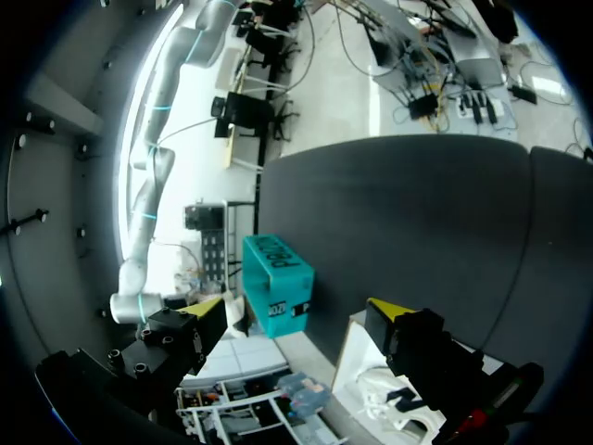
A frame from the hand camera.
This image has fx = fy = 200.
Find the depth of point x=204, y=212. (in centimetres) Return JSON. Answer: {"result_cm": 267.9}
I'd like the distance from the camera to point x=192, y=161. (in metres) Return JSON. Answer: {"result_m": 2.711}
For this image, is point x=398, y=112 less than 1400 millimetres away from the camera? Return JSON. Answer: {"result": true}
